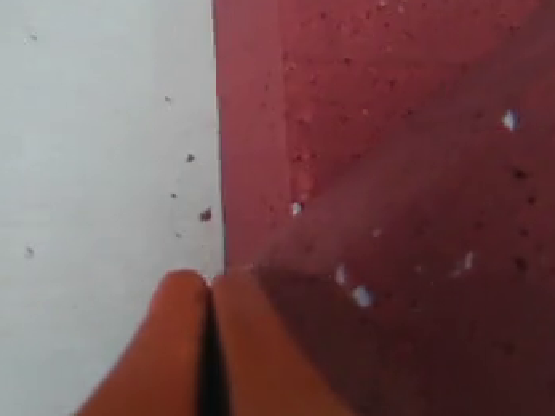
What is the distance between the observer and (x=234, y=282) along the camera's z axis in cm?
11.2

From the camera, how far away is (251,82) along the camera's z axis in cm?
19.5

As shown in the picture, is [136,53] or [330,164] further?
[136,53]

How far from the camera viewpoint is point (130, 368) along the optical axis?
8.9cm

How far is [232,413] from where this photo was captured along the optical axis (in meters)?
0.08

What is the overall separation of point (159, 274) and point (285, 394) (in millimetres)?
129

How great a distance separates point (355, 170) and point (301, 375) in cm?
9.0

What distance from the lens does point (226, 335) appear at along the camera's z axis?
9.6 centimetres

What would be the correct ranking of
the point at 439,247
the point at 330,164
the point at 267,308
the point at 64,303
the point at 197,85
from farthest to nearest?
the point at 197,85 > the point at 64,303 > the point at 330,164 > the point at 439,247 > the point at 267,308

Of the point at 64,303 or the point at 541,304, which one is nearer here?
the point at 541,304

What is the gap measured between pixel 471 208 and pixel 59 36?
4.87 inches

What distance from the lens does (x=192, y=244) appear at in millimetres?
213

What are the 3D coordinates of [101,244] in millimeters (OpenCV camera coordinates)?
(-46, 9, 204)

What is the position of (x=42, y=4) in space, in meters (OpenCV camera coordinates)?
(-0.064, -0.055, 0.205)

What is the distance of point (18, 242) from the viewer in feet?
0.64

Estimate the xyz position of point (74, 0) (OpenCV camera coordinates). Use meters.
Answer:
(-0.056, -0.057, 0.209)

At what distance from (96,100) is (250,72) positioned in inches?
1.72

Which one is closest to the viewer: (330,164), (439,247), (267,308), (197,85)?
(267,308)

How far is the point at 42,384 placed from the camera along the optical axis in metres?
0.19

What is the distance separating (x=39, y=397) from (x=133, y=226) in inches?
1.87

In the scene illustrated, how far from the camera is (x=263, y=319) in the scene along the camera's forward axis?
0.10 metres
